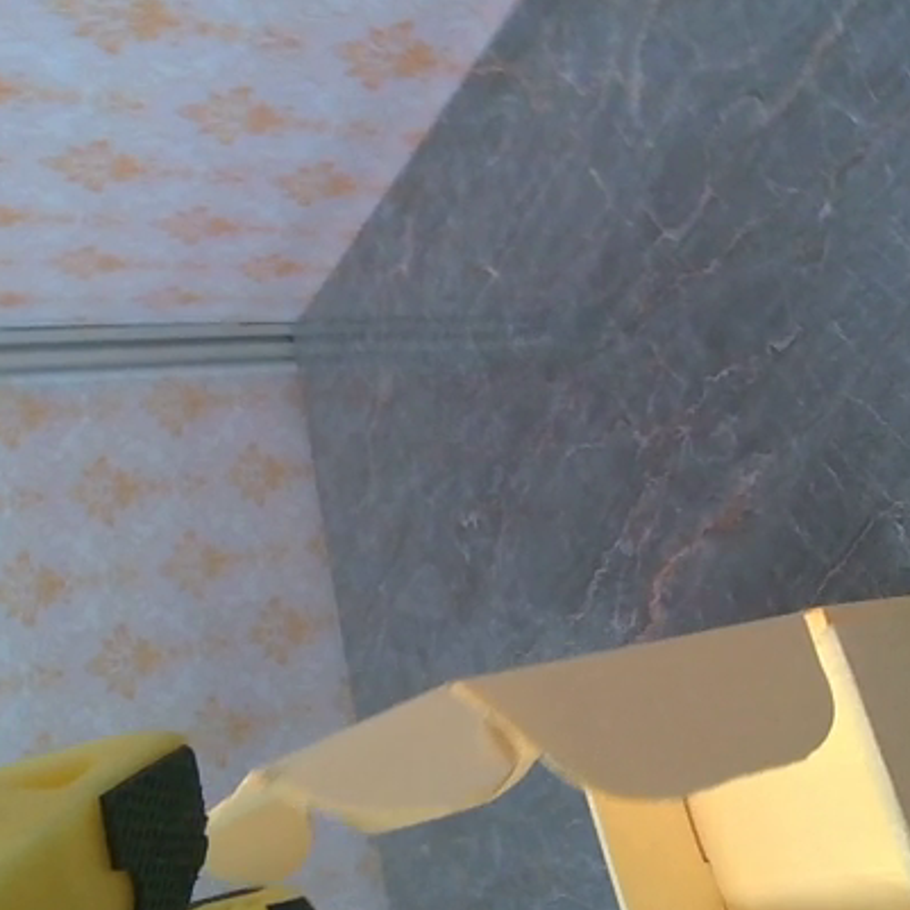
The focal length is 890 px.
- Estimate how far the paper box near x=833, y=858 sits to the left or right of the gripper tips.
[a] 3 in to the right
[b] 3 in to the left
- a
- What's the camera's distance to the paper box?
[a] 44 in
[b] 18 in
[c] 11 in
[d] 28 in
- c
